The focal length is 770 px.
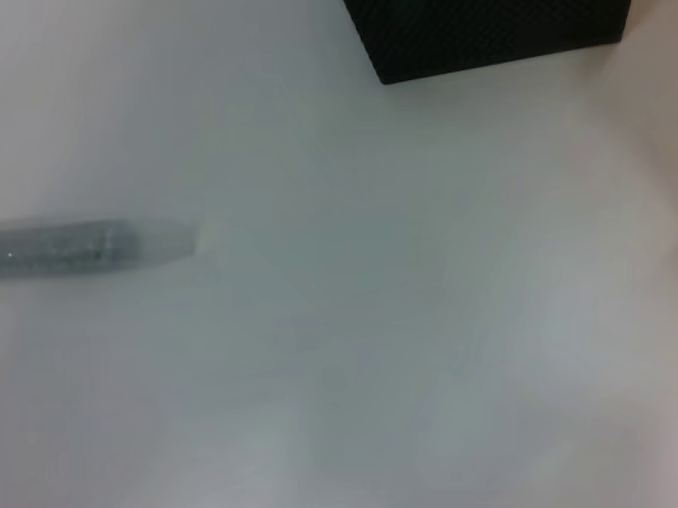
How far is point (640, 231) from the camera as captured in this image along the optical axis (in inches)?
8.36

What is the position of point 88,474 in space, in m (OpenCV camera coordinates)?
(-0.074, 0.065, 0.234)

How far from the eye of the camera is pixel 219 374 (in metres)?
0.231

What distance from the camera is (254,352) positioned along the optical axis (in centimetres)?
23.0

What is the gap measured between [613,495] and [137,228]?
6.27 inches

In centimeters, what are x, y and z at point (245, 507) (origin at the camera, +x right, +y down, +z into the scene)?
(-2.6, 7.2, 22.1)

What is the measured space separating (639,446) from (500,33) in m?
0.117

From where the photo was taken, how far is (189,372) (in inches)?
9.18

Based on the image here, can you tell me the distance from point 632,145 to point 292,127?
101mm

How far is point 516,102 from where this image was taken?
22.7cm

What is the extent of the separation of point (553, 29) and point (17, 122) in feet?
0.576

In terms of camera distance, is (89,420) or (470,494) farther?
(89,420)

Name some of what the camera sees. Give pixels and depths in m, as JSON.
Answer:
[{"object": "pen holder", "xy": [496, 0], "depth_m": 0.194}]

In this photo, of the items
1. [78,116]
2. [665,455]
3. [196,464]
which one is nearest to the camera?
[665,455]

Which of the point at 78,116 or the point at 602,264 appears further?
the point at 78,116

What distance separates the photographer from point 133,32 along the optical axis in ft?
0.858

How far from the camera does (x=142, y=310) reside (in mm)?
241

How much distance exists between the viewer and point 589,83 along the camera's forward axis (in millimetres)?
223
